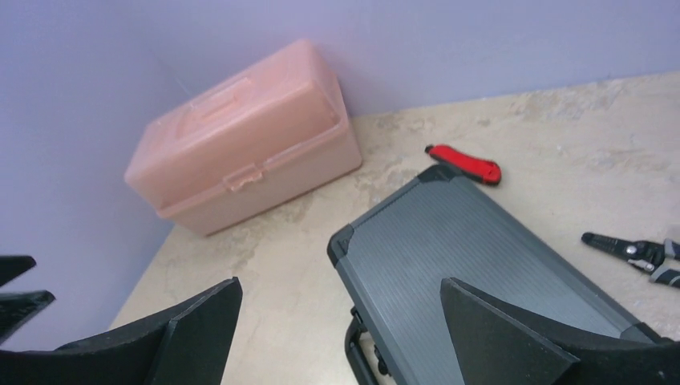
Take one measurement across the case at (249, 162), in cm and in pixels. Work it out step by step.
Actual size ≈ 26.3 cm
Endpoints: (209, 90), (273, 206)
Size in the image = √((273 - 209)² + (206 - 90)²) = 132 px
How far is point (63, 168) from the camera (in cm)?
68.8
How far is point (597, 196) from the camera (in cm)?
45.7
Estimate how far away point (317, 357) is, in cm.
49.2
